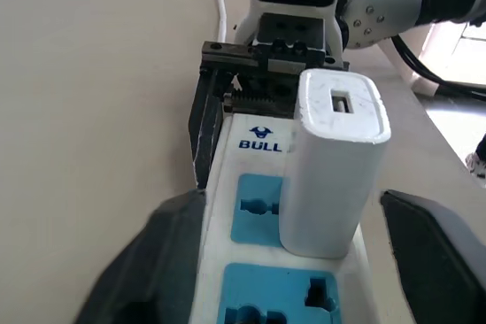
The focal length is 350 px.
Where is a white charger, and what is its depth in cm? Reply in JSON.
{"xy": [332, 168], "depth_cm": 9.2}
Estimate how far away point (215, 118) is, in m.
0.18
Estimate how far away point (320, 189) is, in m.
0.10
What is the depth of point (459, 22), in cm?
27.4
